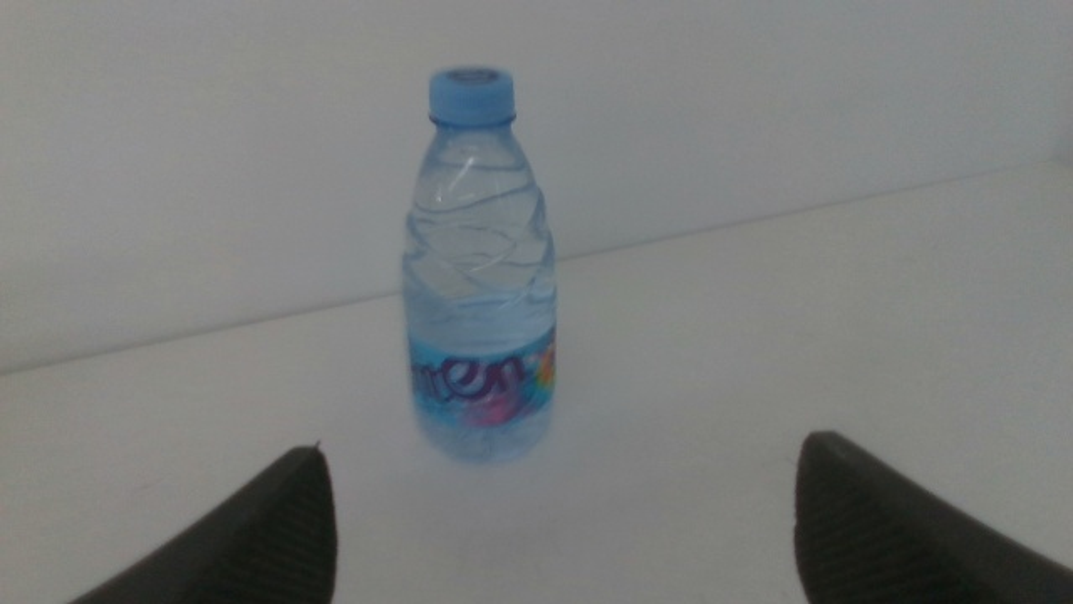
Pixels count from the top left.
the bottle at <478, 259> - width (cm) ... 6
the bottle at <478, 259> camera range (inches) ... 11
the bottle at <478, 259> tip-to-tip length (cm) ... 17
